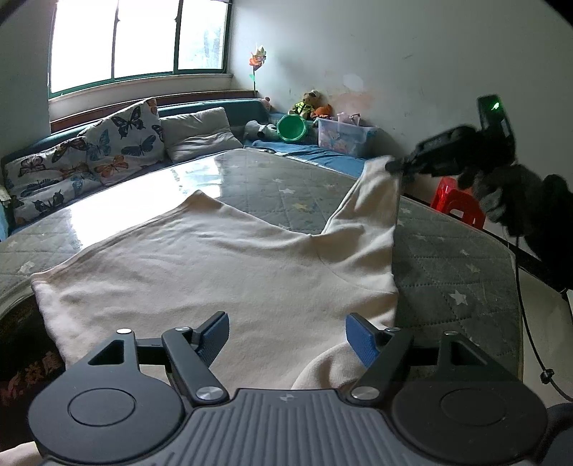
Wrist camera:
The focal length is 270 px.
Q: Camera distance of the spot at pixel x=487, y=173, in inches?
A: 9.8 in
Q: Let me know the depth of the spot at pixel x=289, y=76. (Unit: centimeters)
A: 215.8 cm
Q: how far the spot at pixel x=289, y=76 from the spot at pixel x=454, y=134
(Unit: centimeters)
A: 246.5 cm
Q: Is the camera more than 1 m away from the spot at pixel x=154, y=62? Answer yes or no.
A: yes
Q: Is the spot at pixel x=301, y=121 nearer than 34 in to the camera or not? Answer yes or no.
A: no
